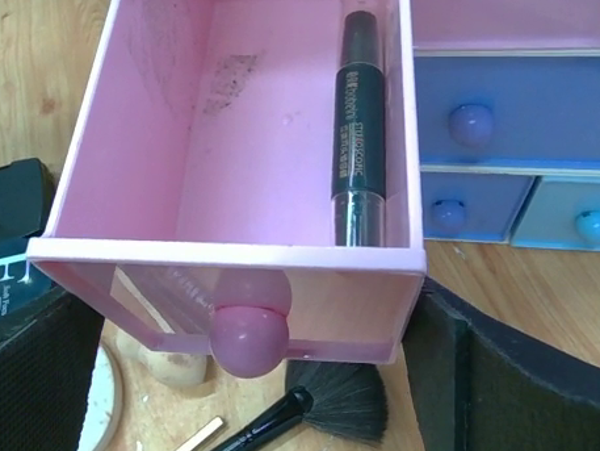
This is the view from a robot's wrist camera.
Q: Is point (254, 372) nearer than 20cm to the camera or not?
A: yep
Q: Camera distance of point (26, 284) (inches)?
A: about 13.3in
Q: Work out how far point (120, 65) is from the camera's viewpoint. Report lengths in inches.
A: about 5.4in
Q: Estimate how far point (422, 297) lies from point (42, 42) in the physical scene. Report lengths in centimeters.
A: about 46.4cm
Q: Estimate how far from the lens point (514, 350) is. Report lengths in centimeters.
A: about 9.2cm
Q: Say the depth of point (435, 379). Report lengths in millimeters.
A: about 115mm
